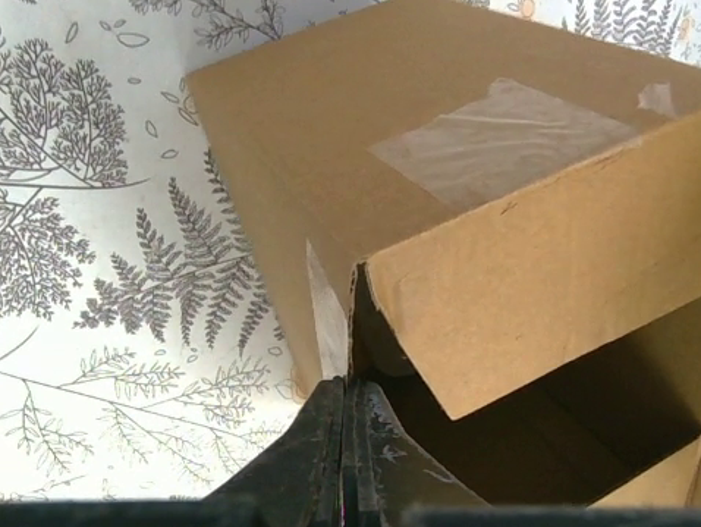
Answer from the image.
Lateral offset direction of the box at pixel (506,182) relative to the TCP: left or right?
Right
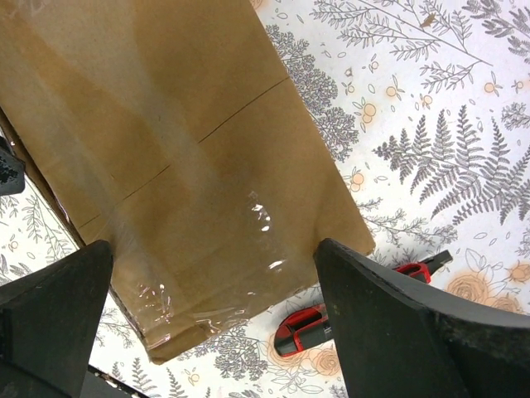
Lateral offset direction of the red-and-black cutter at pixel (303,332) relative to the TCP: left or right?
Right
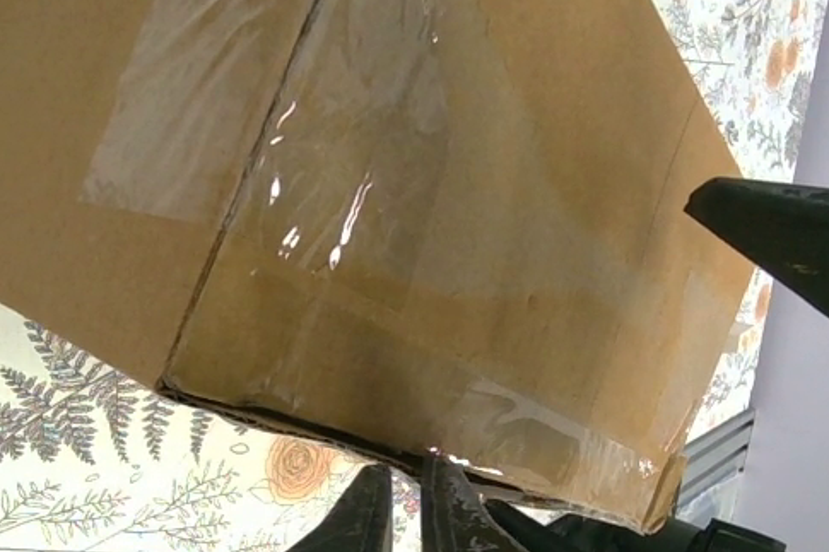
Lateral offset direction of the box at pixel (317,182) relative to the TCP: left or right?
Left
